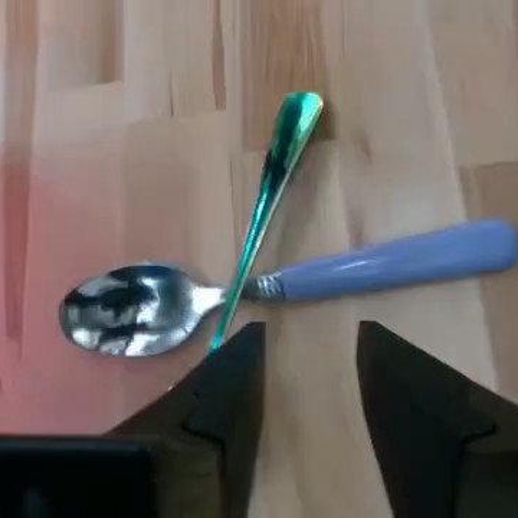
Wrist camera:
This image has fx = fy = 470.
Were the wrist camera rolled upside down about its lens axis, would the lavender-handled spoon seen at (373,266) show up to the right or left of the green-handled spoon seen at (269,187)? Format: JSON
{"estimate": "left"}
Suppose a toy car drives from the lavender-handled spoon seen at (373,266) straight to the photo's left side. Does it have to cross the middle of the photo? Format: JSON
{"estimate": "yes"}
